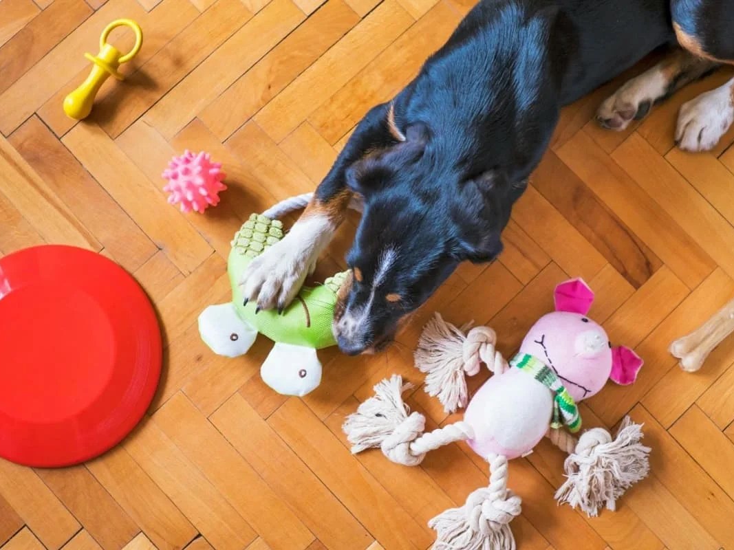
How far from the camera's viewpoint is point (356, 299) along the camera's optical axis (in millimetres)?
1820

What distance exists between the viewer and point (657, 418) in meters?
2.22

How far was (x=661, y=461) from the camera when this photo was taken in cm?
221

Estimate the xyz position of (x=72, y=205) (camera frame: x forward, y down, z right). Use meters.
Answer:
(2.19, -0.20, -0.87)

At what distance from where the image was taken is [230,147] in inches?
87.4

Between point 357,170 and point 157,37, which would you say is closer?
point 357,170

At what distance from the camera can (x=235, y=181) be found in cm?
221

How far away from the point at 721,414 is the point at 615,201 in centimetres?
71

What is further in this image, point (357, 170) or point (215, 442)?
point (215, 442)

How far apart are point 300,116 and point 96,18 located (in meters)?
0.69

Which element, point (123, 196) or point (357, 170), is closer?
point (357, 170)

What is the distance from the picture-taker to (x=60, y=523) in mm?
2094

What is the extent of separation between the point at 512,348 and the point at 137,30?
4.72ft

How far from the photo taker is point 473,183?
5.42 feet

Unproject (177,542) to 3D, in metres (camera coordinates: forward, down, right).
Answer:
(2.10, 0.76, -0.54)

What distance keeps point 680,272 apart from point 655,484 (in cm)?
64

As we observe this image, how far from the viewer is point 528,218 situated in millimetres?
2249

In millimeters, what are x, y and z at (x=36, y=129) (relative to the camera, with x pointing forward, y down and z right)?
(2214, -435, -990)

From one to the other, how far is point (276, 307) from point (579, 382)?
0.84 metres

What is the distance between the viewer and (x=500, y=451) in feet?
6.59

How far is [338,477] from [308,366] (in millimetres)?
356
